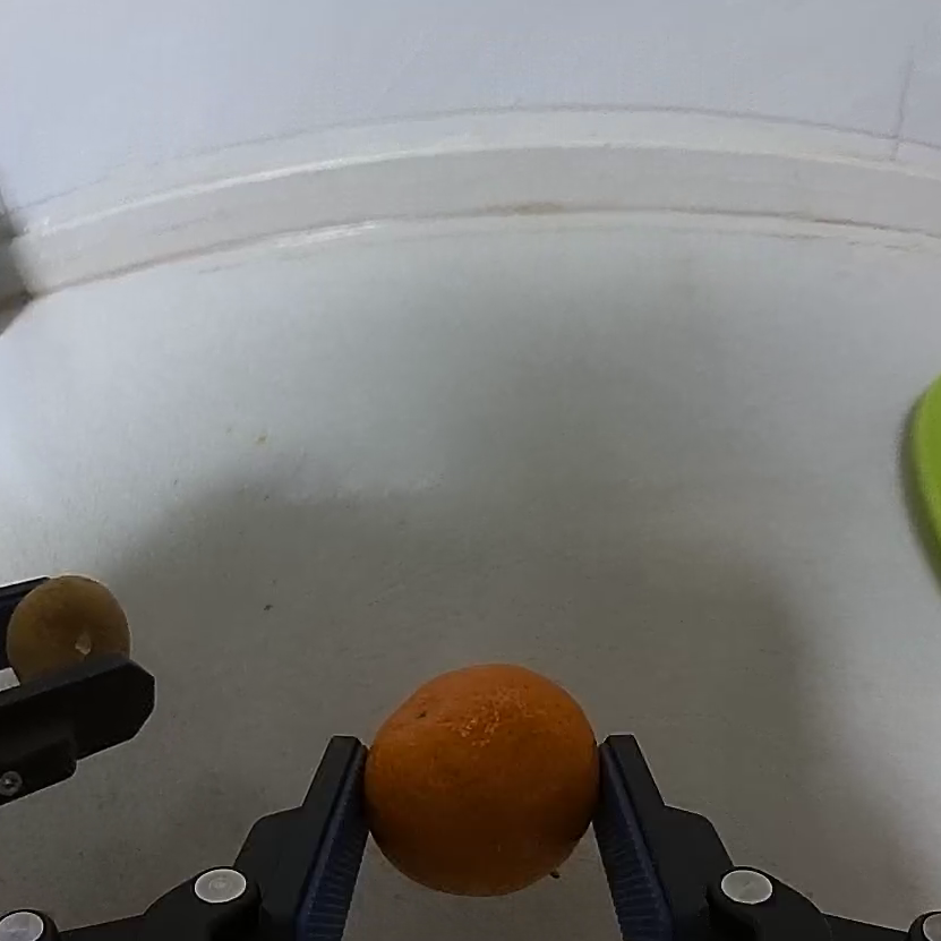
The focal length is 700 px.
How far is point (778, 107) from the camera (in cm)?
32.9
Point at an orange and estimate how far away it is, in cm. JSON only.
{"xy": [480, 776], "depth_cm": 9.8}
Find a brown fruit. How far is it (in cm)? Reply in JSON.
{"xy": [71, 617], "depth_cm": 12.2}
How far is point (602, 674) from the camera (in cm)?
18.6
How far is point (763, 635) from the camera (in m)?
0.189
